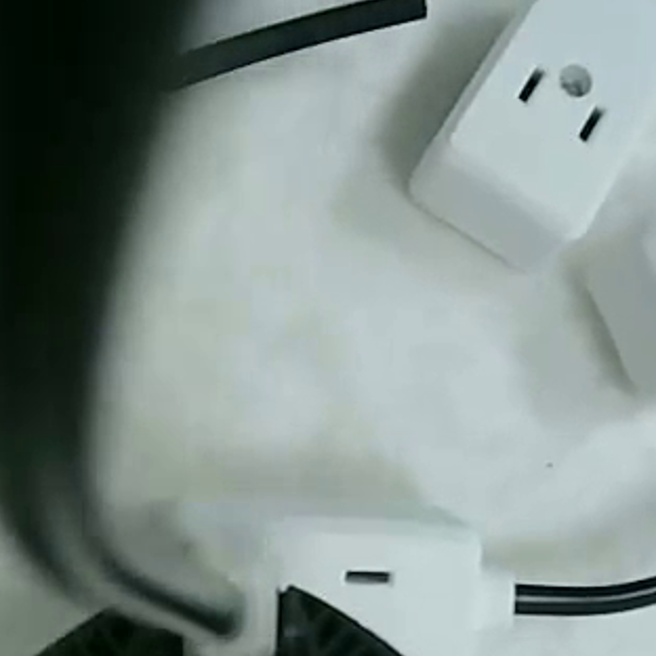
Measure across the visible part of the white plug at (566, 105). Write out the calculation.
Physical size ≈ 3.0 cm
Endpoints: (491, 57), (631, 146)
Size in the image = √((631 − 491)² + (146 − 57)²) = 166 px
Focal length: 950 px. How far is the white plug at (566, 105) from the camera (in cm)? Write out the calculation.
Distance from the camera = focal length × physical size / size in the image = 950 × 3.0 / 166 = 17.2 cm
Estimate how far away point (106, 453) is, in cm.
17.8
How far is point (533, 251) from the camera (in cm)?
18.2
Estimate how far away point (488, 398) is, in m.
0.188
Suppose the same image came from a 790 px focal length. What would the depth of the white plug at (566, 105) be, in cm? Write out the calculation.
Distance from the camera = focal length × physical size / size in the image = 790 × 3.0 / 166 = 14.3 cm
